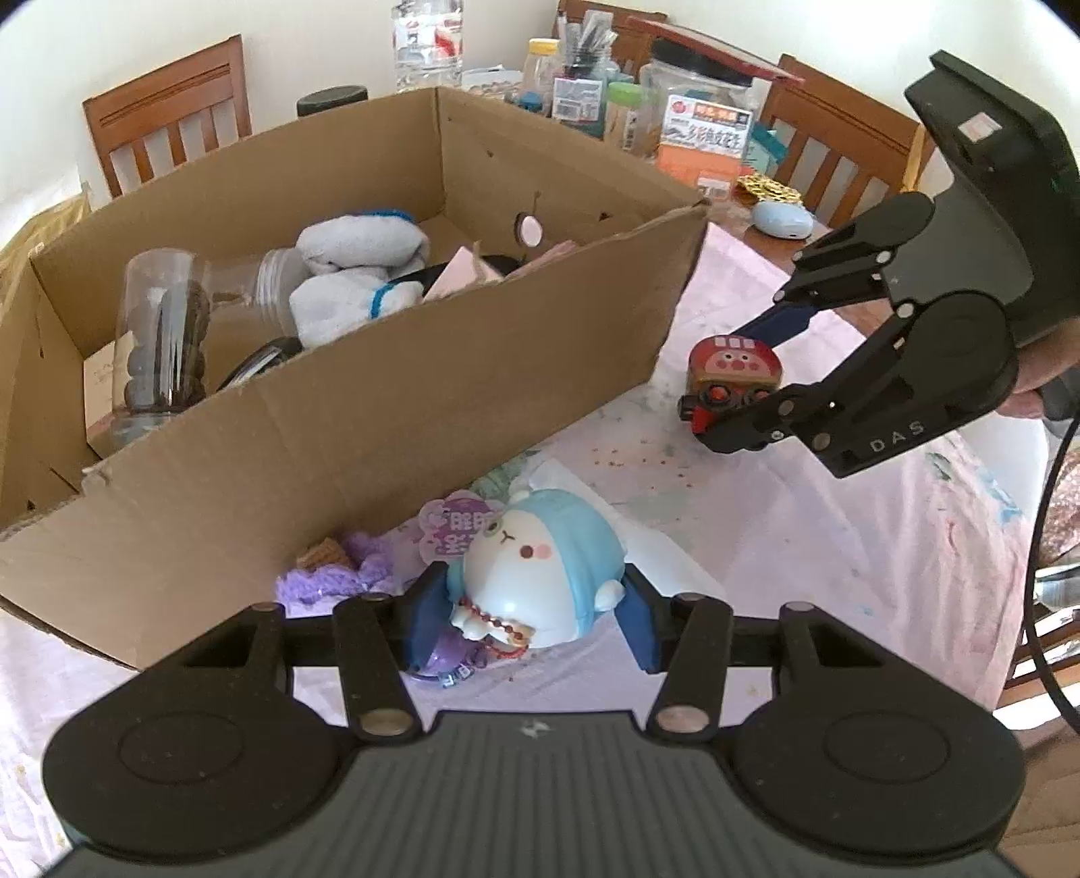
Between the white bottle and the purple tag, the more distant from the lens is the white bottle.
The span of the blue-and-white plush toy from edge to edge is 47 millimeters.
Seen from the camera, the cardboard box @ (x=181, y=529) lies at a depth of 115 millimeters.
